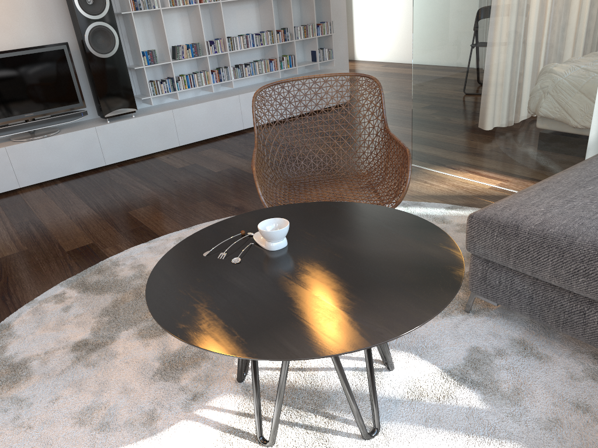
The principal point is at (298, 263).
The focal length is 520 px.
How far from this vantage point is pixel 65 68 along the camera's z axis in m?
3.85

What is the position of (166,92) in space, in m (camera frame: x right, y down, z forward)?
(-1.11, -1.43, 4.33)

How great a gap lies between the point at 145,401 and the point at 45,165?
2.84 meters

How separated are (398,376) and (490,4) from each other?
80.7 inches

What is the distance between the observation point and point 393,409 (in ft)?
4.98

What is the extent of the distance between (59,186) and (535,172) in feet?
10.5

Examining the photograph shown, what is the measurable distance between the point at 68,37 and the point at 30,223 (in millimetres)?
1677

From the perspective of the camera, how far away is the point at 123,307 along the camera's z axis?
7.18ft

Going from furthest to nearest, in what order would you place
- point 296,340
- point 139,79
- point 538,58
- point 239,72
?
point 239,72 > point 139,79 > point 538,58 > point 296,340

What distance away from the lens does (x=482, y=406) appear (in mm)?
1497

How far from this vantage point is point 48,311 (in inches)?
87.0

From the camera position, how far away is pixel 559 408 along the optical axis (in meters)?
1.46

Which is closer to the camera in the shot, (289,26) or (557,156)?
(557,156)

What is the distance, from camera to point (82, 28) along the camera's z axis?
3.71 meters

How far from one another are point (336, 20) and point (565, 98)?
3.45 m

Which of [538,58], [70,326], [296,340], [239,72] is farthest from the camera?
[239,72]

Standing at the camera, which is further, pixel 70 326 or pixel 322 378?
pixel 70 326

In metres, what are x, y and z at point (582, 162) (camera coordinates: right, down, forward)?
(1.12, -0.40, 2.04)

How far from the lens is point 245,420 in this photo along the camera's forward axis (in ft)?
5.04

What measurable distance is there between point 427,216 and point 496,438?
4.89ft

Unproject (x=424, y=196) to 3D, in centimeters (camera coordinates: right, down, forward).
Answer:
(72, -38, 296)

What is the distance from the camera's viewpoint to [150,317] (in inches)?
82.5

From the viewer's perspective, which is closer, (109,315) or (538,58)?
(109,315)
